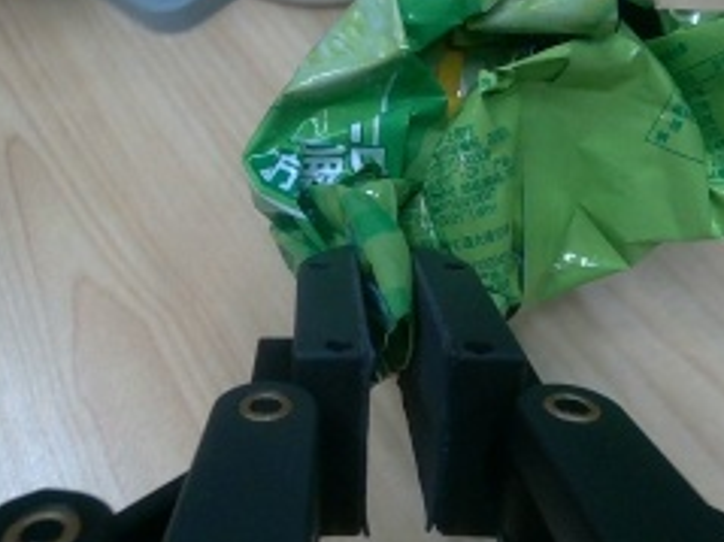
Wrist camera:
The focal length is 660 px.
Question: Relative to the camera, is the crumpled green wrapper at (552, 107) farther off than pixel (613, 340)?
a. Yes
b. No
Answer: b.

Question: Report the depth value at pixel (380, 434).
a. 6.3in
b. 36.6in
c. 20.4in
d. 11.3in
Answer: a.

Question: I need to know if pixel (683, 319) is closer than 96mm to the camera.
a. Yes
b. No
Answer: b.

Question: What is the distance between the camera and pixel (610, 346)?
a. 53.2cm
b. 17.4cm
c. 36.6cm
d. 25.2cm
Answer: b.

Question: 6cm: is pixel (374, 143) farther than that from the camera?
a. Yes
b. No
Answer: a.

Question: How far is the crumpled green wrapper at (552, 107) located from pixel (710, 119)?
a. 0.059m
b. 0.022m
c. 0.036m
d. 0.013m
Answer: c.

